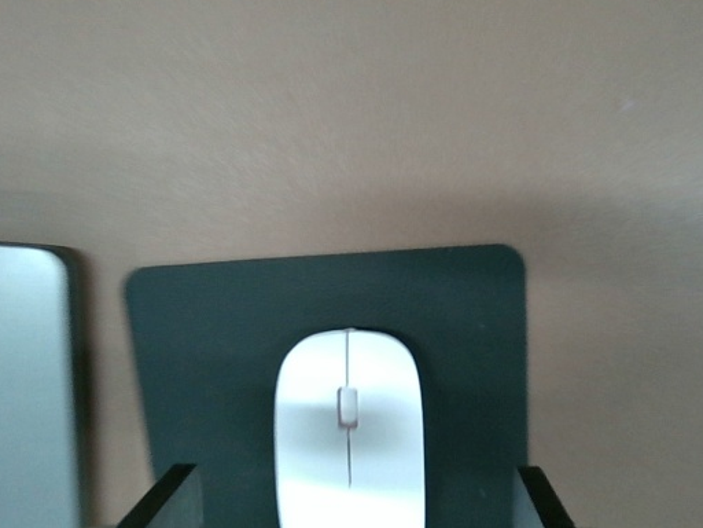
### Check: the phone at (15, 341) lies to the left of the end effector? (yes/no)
yes

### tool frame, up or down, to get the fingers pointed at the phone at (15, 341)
up

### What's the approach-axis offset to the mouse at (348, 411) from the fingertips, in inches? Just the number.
1.2

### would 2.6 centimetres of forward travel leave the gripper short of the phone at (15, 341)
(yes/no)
yes

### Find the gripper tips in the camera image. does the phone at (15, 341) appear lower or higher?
higher

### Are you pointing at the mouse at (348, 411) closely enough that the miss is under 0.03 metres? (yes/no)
yes

